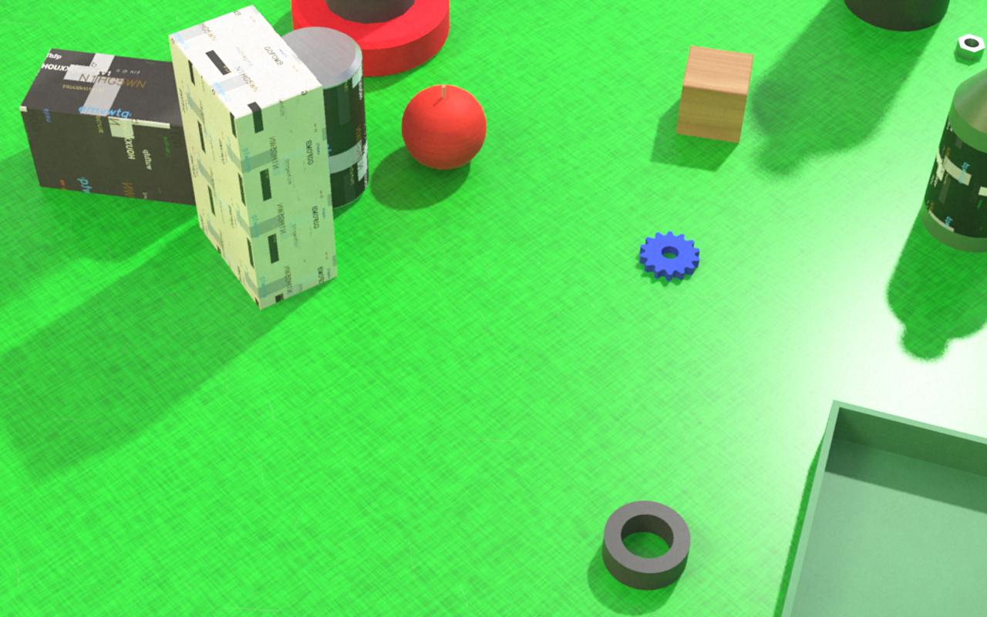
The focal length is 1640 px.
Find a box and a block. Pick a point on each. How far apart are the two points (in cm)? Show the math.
Box: pixel (257, 153), depth ≈ 102.9 cm
Block: pixel (714, 94), depth ≈ 122.1 cm
Gap across the image ≈ 31.9 cm
Depth gap = 122.1 − 102.9 = 19.2 cm
Distance = √(gap across the image² + depth gap²) = √(31.9² + 19.2²) = 37.2 cm
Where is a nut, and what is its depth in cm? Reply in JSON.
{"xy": [970, 47], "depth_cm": 133.2}
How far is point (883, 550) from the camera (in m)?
1.001
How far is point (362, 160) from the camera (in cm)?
118.1
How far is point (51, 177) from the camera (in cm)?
119.7
